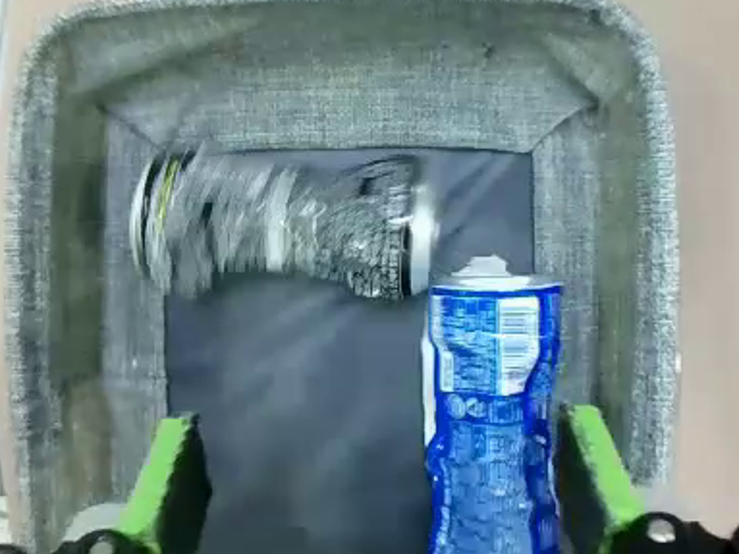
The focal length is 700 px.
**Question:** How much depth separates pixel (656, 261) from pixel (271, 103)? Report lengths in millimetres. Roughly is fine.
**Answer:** 76

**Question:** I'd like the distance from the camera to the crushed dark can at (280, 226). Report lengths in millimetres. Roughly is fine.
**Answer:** 281

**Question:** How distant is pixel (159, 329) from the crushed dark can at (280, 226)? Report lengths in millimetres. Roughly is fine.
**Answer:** 73

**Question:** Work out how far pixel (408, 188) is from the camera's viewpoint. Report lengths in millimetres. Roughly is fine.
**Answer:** 275

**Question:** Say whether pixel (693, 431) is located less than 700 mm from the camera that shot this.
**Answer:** yep

